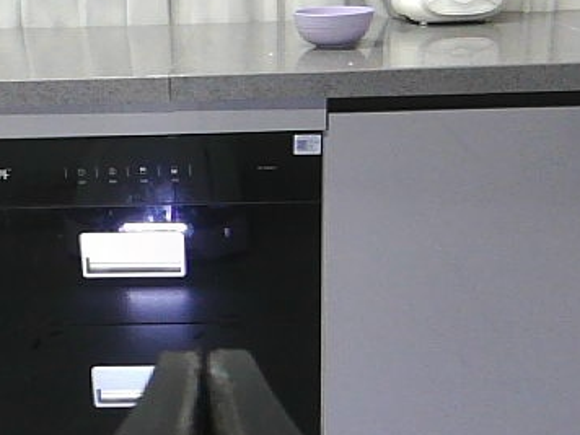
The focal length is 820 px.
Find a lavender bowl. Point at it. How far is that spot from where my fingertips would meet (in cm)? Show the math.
Where the fingertips would meet: at (206, 414), depth ~ 12.0 cm
Lavender bowl: at (328, 26), depth ~ 130.4 cm
Ahead = object depth - fingertip depth = 130.4 - 12.0 = 118.4 cm
Right of the fingertips ~ 19.4 cm
Down from the fingertips ~ -32.3 cm
Distance = sqrt(ahead**2 + right**2 + down**2) = sqrt(118.4**2 + 19.4**2 + (-32.3)**2) = 124.3 cm
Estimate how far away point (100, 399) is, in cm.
138.1
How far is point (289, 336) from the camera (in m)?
1.32
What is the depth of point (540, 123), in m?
1.17
